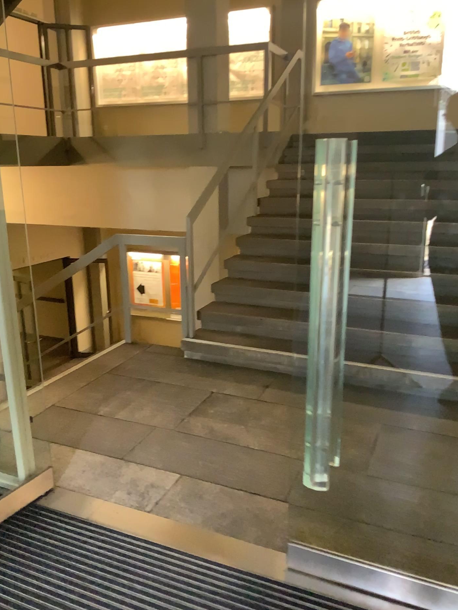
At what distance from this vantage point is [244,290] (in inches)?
175

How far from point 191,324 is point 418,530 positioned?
2317 mm

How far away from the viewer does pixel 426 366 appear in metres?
3.51

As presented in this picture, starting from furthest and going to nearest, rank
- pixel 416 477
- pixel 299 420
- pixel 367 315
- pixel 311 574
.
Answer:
1. pixel 367 315
2. pixel 299 420
3. pixel 416 477
4. pixel 311 574

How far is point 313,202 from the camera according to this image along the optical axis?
203 centimetres

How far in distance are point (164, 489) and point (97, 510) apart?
1.04 feet

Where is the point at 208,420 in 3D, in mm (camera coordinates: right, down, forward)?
(-124, 688, 3097)

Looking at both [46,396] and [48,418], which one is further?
[46,396]

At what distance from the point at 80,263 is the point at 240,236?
151cm

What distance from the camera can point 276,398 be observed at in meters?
3.39

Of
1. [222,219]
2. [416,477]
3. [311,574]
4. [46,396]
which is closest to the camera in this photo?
[311,574]

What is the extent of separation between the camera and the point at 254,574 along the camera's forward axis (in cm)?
192

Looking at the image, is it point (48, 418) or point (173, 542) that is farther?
point (48, 418)

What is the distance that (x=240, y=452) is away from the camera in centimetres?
275

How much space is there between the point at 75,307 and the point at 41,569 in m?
2.78

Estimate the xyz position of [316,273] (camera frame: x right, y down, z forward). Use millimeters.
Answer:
(300, -108, 1792)

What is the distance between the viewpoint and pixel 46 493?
2372 millimetres

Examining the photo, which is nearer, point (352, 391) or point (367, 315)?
point (352, 391)

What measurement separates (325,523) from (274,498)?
26 centimetres

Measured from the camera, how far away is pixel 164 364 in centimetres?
400

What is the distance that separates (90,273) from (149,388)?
1.35m

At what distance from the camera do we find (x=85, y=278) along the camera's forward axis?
14.5 ft

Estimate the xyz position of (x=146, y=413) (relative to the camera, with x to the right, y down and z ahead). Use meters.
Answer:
(-0.50, 0.66, 3.19)
